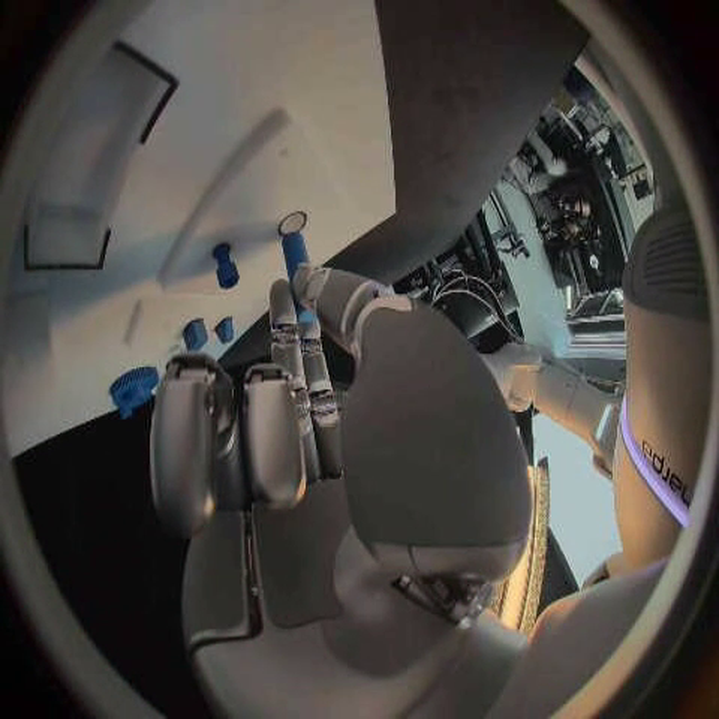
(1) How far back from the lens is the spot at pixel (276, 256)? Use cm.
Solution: Depth: 14.9 centimetres.
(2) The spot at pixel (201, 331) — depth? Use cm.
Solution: Roughly 14.4 centimetres.
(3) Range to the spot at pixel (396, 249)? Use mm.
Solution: About 318 millimetres.
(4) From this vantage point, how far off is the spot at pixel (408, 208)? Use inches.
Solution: Its depth is about 8.1 inches.
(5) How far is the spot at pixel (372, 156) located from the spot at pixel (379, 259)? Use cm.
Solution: Roughly 22.0 centimetres in a straight line.
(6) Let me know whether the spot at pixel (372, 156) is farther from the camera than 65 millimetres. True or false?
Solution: true
